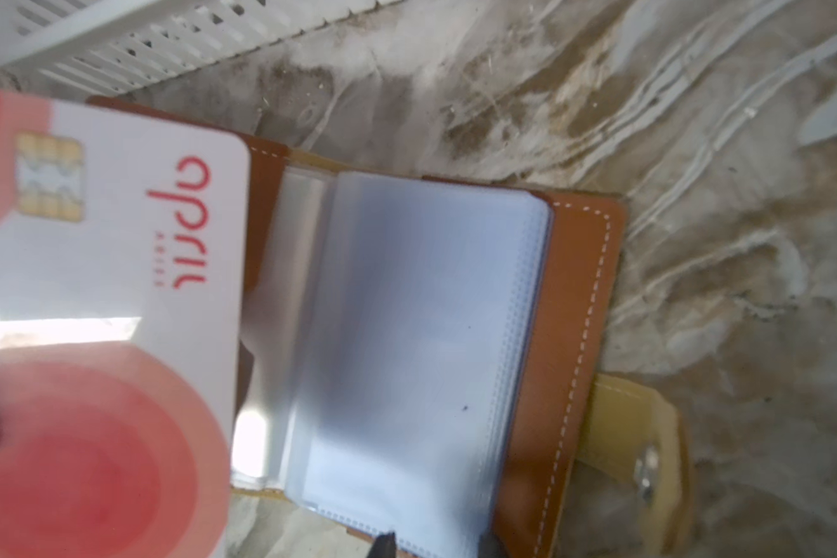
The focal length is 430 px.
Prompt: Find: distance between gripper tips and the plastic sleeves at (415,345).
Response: Roughly 0.049 m.

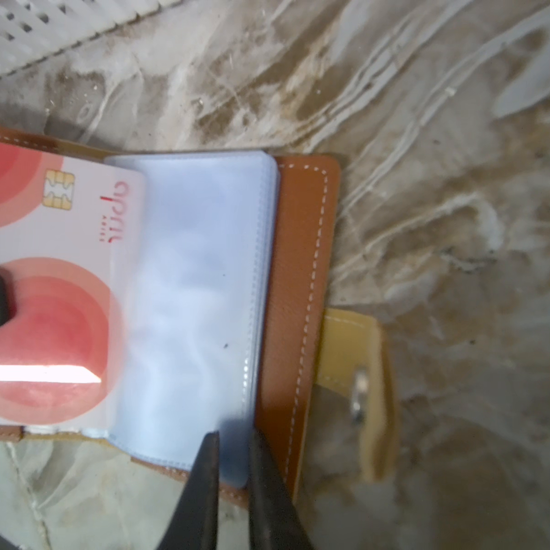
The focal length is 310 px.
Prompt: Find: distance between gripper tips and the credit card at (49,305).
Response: Roughly 0.072 m.

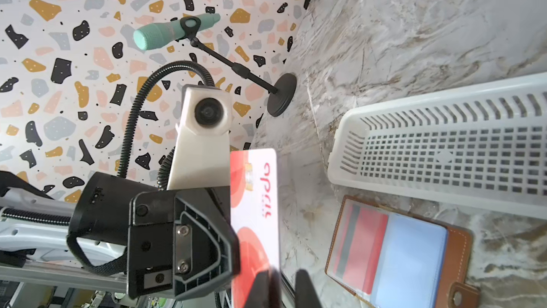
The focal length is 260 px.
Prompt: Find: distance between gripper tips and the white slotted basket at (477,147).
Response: Roughly 0.256 m.

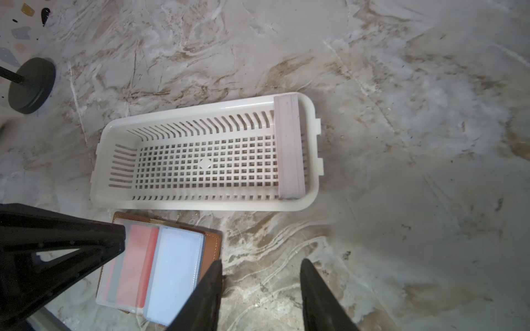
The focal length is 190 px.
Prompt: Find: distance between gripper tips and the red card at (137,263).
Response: Roughly 0.209 m.

